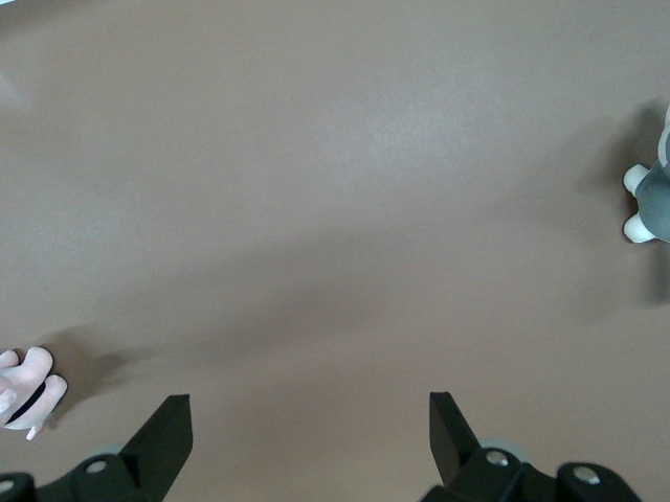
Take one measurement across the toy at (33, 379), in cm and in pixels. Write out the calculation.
Actual size: about 15.3 cm
Opposite edges: (33, 347), (33, 438)
Size in pixels = 438 - 347 = 91 px
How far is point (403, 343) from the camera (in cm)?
63.7
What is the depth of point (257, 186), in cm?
60.1
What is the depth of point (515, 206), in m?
0.593
